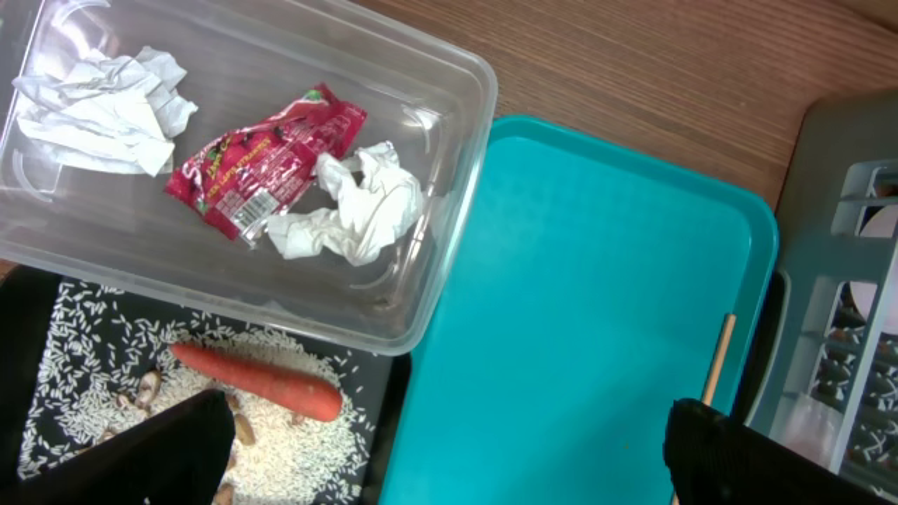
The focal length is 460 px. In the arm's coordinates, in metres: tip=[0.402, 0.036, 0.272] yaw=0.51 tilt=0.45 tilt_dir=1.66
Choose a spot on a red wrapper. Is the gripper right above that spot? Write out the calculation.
Red wrapper: at (242, 181)
Going straight down, the gripper lands at: (383, 278)
Error right in the picture ≈ -0.100 m
Error up in the picture ≈ 0.071 m
Picture right, in the arm's axes = (cos(yaw), sin(yaw)) = (cos(0.51), sin(0.51)) = (0.873, 0.488)
Picture up, in the arm's axes = (-sin(yaw), cos(yaw)) = (-0.488, 0.873)
Move = error right * picture right + error up * picture up = -0.100 * (0.873, 0.488) + 0.071 * (-0.488, 0.873) = (-0.122, 0.013) m
Goal = tip + move = (0.402, 0.036) + (-0.122, 0.013) = (0.280, 0.049) m
Distance to move = sqrt((-0.122)^2 + 0.013^2) = 0.123 m
Lined up (within 0.02 m)? 0.123 >= 0.02, so no
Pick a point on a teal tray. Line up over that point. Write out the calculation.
Teal tray: at (619, 247)
Going straight down, the gripper lands at: (383, 278)
Error right in the picture ≈ 0.206 m
Error up in the picture ≈ 0.024 m
Picture right, in the arm's axes = (cos(yaw), sin(yaw)) = (cos(0.51), sin(0.51)) = (0.873, 0.488)
Picture up, in the arm's axes = (-sin(yaw), cos(yaw)) = (-0.488, 0.873)
Move = error right * picture right + error up * picture up = 0.206 * (0.873, 0.488) + 0.024 * (-0.488, 0.873) = (0.168, 0.121) m
Goal = tip + move = (0.402, 0.036) + (0.168, 0.121) = (0.570, 0.157) m
Distance to move = sqrt(0.168^2 + 0.121^2) = 0.207 m
Lined up before the move (within 0.02 m)? 0.207 >= 0.02, so no
